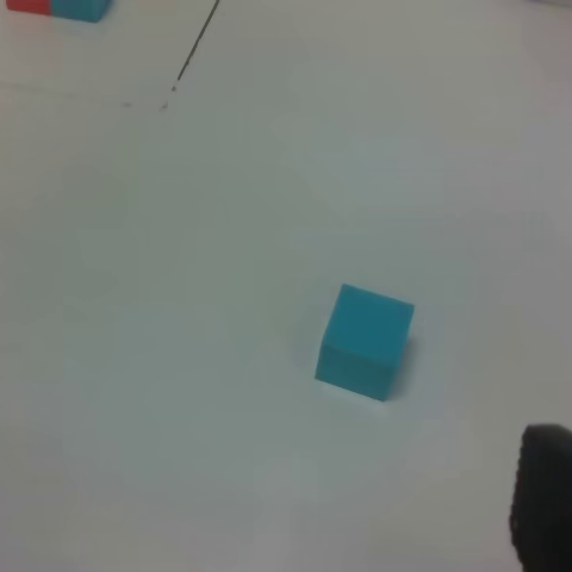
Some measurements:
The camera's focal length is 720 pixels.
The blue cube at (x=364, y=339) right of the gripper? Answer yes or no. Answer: Yes
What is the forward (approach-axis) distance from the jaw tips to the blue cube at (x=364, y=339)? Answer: ~255 mm
